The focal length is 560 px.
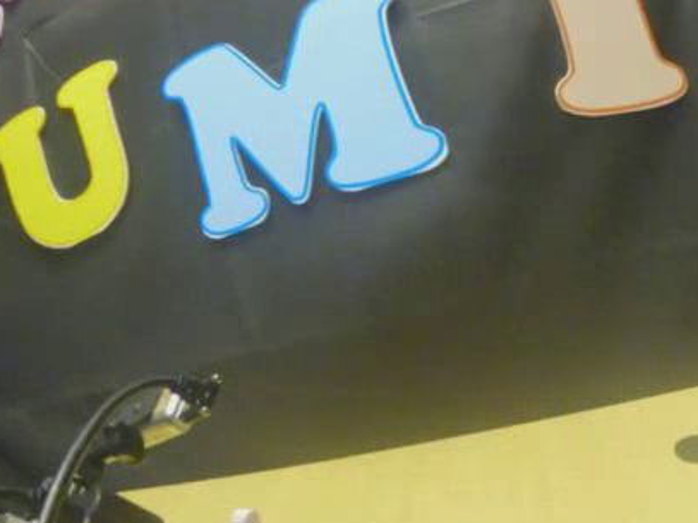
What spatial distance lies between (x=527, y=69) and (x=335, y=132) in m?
0.236

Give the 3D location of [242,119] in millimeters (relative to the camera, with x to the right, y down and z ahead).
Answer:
(-147, -218, 705)

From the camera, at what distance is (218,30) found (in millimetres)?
707

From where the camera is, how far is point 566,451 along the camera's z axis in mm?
531

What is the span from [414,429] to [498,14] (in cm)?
60.5

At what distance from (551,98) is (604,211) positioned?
160 mm

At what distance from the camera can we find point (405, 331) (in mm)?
671

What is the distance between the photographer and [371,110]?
2.106ft

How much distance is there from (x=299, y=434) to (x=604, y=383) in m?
0.426

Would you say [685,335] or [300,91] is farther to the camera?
[300,91]

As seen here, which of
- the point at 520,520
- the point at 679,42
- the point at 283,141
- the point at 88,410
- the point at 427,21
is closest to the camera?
the point at 520,520

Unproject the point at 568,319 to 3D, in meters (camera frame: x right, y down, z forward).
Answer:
(0.255, 0.072, 0.605)

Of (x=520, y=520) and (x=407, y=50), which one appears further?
(x=407, y=50)

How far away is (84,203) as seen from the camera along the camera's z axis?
0.815 meters

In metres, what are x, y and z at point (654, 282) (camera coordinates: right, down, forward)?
(0.346, 0.013, 0.566)

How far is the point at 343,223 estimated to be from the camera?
26.57 inches

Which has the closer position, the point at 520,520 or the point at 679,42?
the point at 520,520

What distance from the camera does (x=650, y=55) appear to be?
1.694ft

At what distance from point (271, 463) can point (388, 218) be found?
44.0 centimetres

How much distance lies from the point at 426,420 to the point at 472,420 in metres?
0.062

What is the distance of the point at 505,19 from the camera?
1.885 feet

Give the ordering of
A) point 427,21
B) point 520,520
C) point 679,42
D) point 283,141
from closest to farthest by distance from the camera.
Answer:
point 520,520
point 679,42
point 427,21
point 283,141

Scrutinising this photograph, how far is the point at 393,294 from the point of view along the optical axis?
0.668 metres
